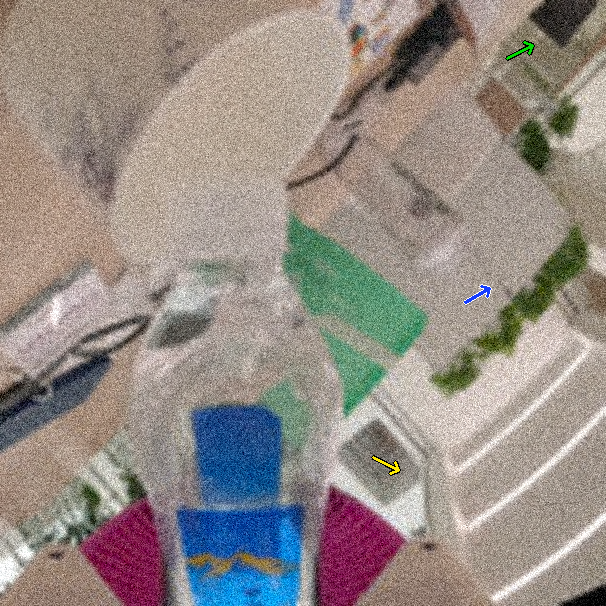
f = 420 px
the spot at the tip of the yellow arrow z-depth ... 7.60 m
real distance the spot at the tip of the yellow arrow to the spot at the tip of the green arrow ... 7.49 m
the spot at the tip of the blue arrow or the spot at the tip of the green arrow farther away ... the spot at the tip of the green arrow
